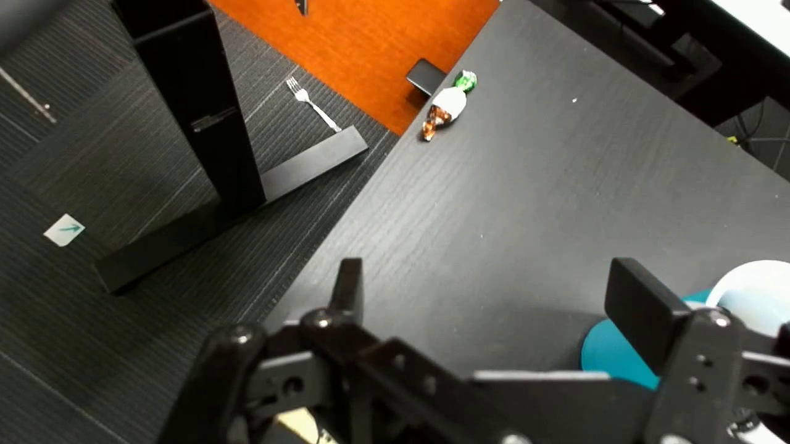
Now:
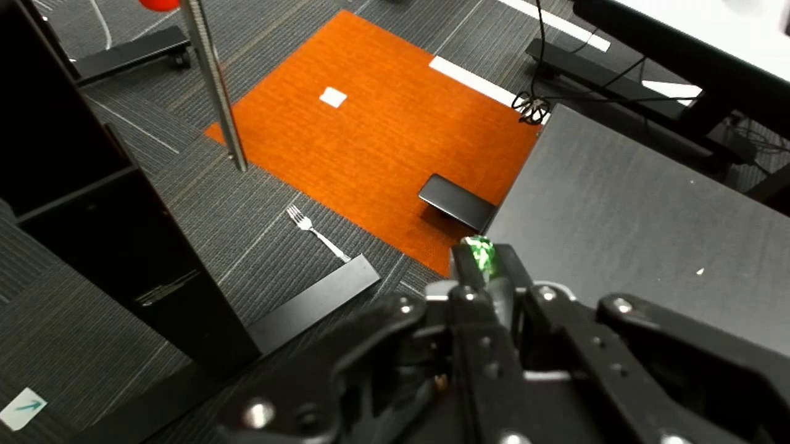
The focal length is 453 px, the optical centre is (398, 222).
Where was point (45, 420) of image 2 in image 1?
[85, 240]
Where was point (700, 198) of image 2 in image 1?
[586, 59]
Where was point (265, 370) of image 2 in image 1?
[266, 219]
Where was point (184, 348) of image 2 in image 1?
[213, 181]
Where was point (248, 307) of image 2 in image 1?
hidden
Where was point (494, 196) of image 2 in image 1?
hidden
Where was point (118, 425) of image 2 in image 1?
[150, 246]
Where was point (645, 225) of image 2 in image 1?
[549, 71]
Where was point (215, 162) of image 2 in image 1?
hidden
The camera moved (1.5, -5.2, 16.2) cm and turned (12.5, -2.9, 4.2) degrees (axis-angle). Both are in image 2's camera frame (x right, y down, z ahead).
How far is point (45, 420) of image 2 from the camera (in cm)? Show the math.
Match in image 1: (85, 240)
Lens distortion: small
Corrected for the turn = (85, 240) rotated by (-12.5, 2.9, -4.2) degrees = (112, 362)
Disparity in x = 112 − 45 = 67 px
Pixels from centre = 112 − 398 = -286 px
Depth = (focal length × move right − pixels from centre × move ahead) ÷ disparity = (453 × 1.5 − (-286) × 16.2) ÷ 67 = (679.5 − (-4633.2)) ÷ 67 = 5312.7 ÷ 67 = 79.3 cm
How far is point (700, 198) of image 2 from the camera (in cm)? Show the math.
Match in image 1: (586, 59)
Lens distortion: small
Corrected for the turn = (586, 59) rotated by (-12.5, 2.9, -4.2) degrees = (594, 148)
Disparity in x = 594 − 700 = -106 px
Pixels from centre = 594 − 398 = 196 px
Depth = (focal length × move right − pixels from centre × move ahead) ÷ disparity = (453 × 1.5 − 196 × 16.2) ÷ (-106) = (679.5 − 3175.2) ÷ (-106) = -2495.7 ÷ (-106) = 23.5 cm
